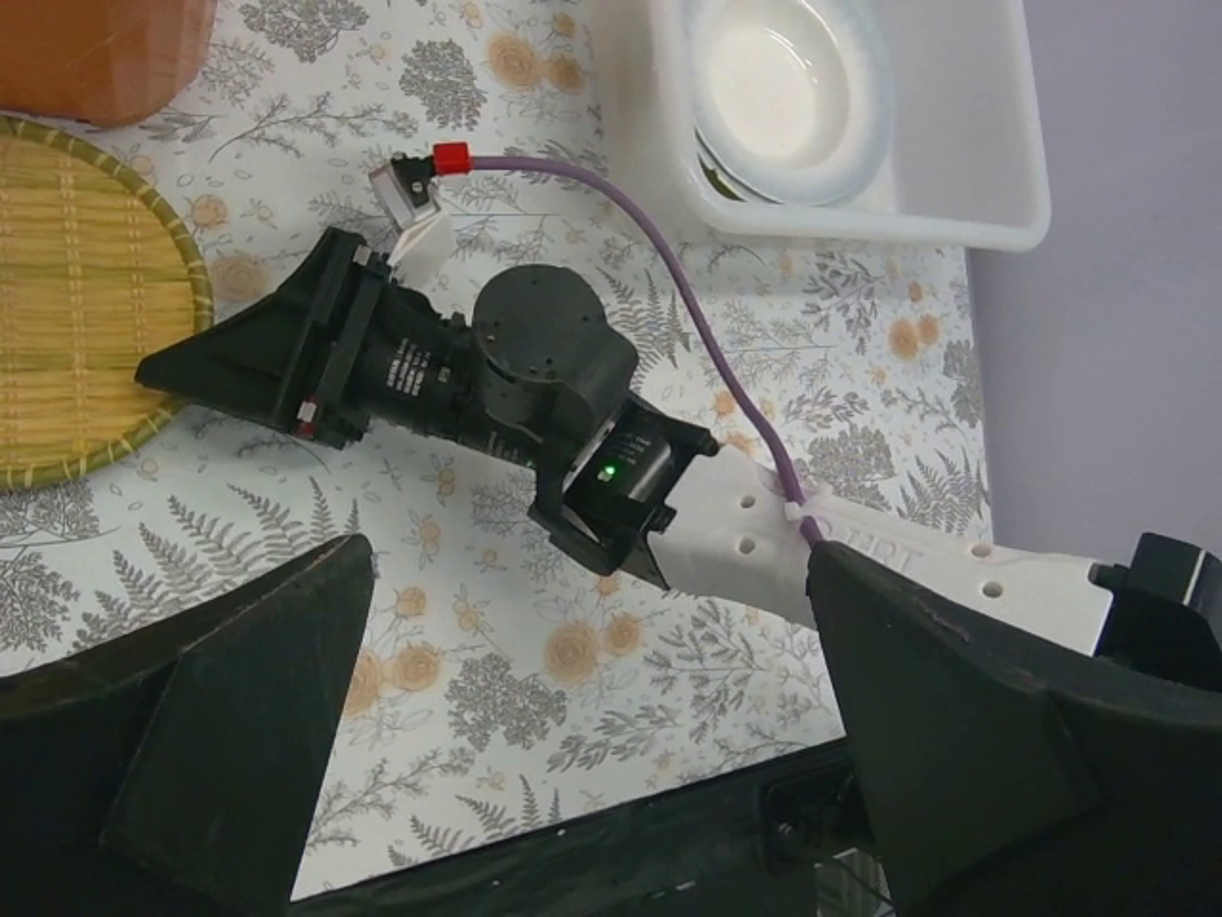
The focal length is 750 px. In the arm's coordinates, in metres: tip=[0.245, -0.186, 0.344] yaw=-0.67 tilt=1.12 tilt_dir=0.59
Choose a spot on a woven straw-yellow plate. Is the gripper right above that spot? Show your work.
Woven straw-yellow plate: pixel (104, 276)
Spot straight below the gripper: (287, 568)
Offset right in the picture ≈ -0.101 m
Offset up in the picture ≈ 0.146 m
Picture right, in the arm's axes = (cos(yaw), sin(yaw)) = (cos(-0.67), sin(-0.67)) = (0.784, -0.621)
Picture up, in the arm's axes = (-sin(yaw), cos(yaw)) = (0.621, 0.784)
Move = offset right × picture right + offset up × picture up = -0.101 × (0.784, -0.621) + 0.146 × (0.621, 0.784) = (0.011, 0.177) m
Target = tip + move = (0.245, -0.186) + (0.011, 0.177) = (0.256, -0.009) m
Distance to move = √(0.011² + 0.177²) = 0.177 m
Lined up (within 0.02 m)? 0.177 ≥ 0.02, so no
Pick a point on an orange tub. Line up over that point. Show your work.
Orange tub: pixel (100, 62)
Spot straight below the gripper: (287, 568)
Offset right in the picture ≈ -0.106 m
Offset up in the picture ≈ 0.218 m
Picture right, in the arm's axes = (cos(yaw), sin(yaw)) = (cos(-0.67), sin(-0.67)) = (0.784, -0.621)
Picture up, in the arm's axes = (-sin(yaw), cos(yaw)) = (0.621, 0.784)
Move = offset right × picture right + offset up × picture up = -0.106 × (0.784, -0.621) + 0.218 × (0.621, 0.784) = (0.052, 0.237) m
Target = tip + move = (0.245, -0.186) + (0.052, 0.237) = (0.297, 0.051) m
Distance to move = √(0.052² + 0.237²) = 0.243 m
Lined up before the move (within 0.02 m)? 0.243 ≥ 0.02, so no
